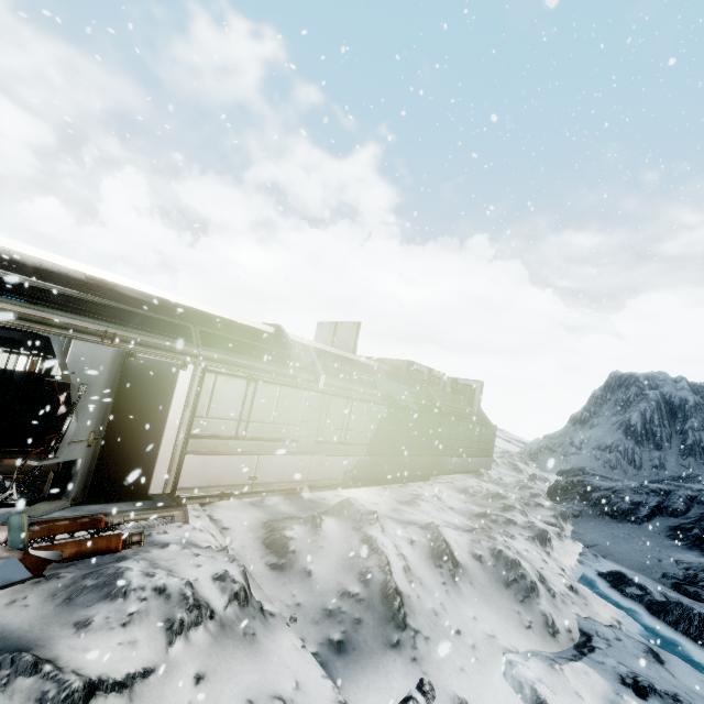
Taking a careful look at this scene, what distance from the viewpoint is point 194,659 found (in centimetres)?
385

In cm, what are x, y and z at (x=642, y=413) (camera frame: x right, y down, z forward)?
(2414, 506, 2920)

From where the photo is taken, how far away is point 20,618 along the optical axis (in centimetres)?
377

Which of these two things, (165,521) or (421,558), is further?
(421,558)

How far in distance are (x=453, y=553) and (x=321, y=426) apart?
457 centimetres

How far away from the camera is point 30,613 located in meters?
3.84

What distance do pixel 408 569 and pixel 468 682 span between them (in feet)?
6.36

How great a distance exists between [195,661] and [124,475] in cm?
398

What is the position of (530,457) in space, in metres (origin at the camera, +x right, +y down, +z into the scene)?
(16.00, 9.40, 31.50)

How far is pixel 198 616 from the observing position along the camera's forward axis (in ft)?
13.6

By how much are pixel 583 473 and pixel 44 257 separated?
32.5 meters

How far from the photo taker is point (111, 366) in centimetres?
616

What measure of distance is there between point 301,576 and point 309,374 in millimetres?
5508

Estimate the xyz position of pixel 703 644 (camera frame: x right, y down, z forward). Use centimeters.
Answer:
(762, 633, 763)

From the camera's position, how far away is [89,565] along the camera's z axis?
4641 millimetres

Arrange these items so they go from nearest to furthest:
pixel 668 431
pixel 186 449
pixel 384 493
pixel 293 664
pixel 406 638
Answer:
pixel 293 664, pixel 406 638, pixel 186 449, pixel 384 493, pixel 668 431

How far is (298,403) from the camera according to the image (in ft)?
31.1

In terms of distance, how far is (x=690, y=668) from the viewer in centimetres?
677

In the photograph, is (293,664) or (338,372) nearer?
(293,664)

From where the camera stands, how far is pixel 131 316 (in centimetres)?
1120

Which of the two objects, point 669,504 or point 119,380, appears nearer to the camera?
point 119,380

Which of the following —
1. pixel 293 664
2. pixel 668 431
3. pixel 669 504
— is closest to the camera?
pixel 293 664

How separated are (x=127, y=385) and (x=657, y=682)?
34.4 feet
